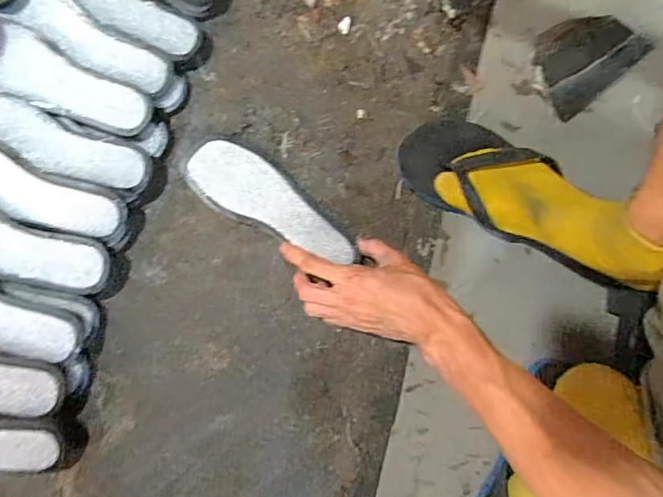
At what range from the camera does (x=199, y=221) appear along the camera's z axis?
1.820 ft

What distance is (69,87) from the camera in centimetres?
50.1

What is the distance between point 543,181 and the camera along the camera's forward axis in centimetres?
54.7

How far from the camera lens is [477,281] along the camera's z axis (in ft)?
1.890

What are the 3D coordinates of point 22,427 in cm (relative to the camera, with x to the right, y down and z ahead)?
(-32.1, 18.5, 46.8)

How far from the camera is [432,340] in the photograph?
466 millimetres

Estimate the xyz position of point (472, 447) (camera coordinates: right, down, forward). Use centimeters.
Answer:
(14.7, 21.1, 55.7)

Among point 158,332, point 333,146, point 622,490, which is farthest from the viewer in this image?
point 333,146

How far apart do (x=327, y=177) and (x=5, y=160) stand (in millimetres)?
371

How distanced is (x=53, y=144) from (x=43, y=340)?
21.9 cm

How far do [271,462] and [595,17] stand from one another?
0.683 metres

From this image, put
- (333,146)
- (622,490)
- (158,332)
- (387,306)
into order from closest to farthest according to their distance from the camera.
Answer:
(622,490) → (387,306) → (158,332) → (333,146)

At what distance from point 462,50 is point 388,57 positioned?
3.69 inches

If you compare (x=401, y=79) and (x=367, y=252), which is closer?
(x=367, y=252)

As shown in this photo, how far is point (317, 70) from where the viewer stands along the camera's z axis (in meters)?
0.598

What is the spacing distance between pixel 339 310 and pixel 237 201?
0.577 feet

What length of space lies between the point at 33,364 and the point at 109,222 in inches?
6.59

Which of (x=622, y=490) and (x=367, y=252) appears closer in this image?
(x=622, y=490)

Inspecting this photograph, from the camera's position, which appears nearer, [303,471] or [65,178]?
[65,178]

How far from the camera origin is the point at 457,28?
0.616 meters

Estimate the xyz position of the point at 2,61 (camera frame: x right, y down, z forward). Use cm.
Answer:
(-38.0, -21.6, 47.9)

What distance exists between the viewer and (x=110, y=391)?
0.522 meters

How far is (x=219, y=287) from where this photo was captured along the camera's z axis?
0.554m
